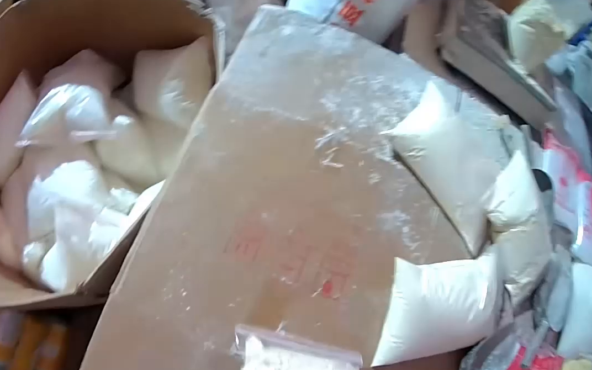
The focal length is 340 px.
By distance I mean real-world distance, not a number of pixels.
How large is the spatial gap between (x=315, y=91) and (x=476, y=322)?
1.658ft

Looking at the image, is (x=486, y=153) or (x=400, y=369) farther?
(x=486, y=153)

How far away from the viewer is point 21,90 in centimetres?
66.1

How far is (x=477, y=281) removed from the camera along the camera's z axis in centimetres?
52.1

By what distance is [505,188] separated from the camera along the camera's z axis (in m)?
0.57

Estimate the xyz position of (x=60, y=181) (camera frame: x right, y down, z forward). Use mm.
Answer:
(-596, -15, 720)

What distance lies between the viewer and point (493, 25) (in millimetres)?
678

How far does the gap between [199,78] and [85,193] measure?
1.362 ft

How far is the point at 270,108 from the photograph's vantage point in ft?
1.93

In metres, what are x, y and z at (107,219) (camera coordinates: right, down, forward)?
(-0.446, 0.081, 0.719)

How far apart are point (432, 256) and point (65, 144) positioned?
2.895 feet

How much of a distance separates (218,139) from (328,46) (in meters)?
0.30

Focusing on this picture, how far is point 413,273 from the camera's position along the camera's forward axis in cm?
48.8

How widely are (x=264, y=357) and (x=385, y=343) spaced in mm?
214

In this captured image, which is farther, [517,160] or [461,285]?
[517,160]

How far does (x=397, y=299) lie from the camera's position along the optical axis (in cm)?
49.1

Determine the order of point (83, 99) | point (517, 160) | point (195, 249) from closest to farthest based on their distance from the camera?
point (195, 249), point (517, 160), point (83, 99)

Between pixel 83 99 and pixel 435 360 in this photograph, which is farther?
pixel 83 99

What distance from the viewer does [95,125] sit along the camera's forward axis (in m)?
0.73

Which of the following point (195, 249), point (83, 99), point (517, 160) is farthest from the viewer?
point (83, 99)

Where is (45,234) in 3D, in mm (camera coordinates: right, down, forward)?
(-666, 132, 728)

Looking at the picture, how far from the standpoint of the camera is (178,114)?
0.87 meters

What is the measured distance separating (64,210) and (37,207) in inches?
6.51
